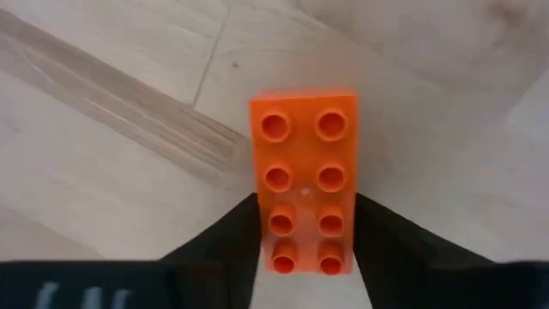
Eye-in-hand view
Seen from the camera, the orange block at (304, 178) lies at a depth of 0.09 m.
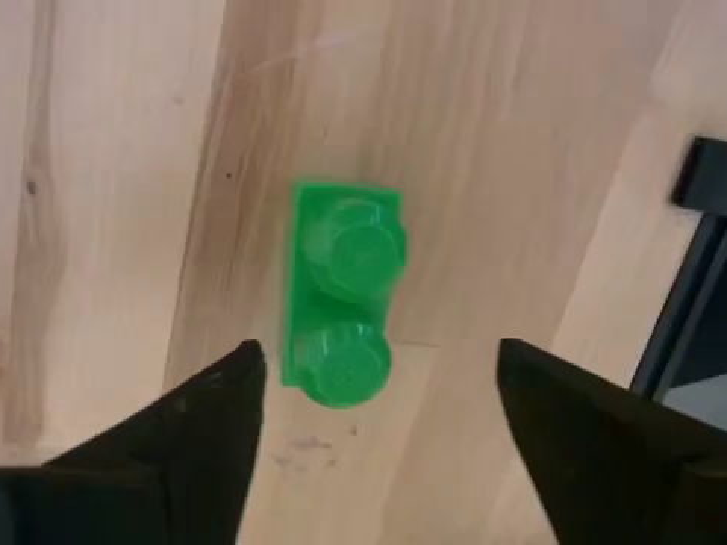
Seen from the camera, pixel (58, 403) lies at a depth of 0.15 m.
